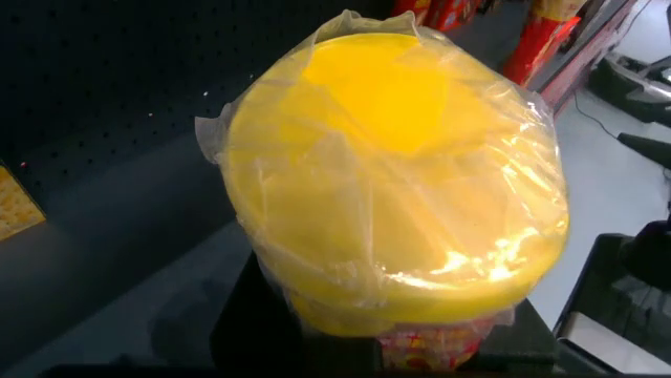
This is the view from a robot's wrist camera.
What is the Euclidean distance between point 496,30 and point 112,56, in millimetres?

About 841 millimetres

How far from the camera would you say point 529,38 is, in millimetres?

About 463 millimetres

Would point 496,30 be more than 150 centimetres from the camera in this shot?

Nope

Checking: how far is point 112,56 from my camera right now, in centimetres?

About 32.2 centimetres

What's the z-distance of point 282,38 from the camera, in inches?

About 18.7 inches

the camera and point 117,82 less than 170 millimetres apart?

Nope

